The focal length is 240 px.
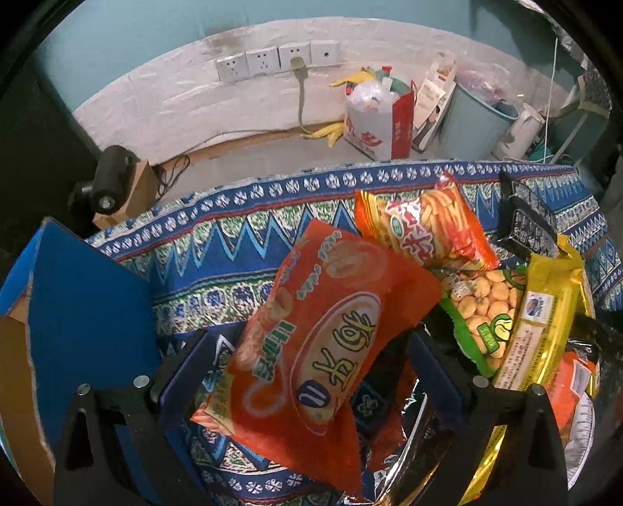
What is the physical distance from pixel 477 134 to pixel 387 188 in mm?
668

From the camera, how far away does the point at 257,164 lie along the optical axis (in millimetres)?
697

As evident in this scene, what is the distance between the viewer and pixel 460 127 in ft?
1.830

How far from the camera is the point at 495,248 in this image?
0.582ft

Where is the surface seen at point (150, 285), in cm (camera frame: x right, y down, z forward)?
(-13.6, 1.9, 17.1)

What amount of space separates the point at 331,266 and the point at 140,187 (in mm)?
774

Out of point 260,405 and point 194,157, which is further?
point 194,157

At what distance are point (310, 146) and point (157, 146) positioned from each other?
1.746ft

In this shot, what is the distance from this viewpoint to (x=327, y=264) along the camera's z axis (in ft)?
0.425

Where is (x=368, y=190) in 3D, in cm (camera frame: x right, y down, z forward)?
(4.6, -5.7, 17.9)

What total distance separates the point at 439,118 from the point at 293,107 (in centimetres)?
46.4

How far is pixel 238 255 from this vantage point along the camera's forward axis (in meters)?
0.162

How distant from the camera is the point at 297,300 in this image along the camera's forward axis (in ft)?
0.394

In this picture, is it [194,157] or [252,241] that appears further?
[194,157]

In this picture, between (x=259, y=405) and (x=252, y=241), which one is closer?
(x=259, y=405)

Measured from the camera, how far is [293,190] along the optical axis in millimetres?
175

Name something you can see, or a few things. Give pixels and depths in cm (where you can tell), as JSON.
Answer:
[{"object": "large red-orange snack bag", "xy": [323, 339], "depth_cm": 10.6}, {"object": "yellow packet", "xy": [545, 311]}, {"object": "black packet", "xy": [530, 222]}, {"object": "patterned blue tablecloth", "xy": [203, 249], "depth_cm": 16.1}, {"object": "blue cardboard box", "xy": [78, 304]}]

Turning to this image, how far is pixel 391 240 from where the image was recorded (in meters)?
0.138
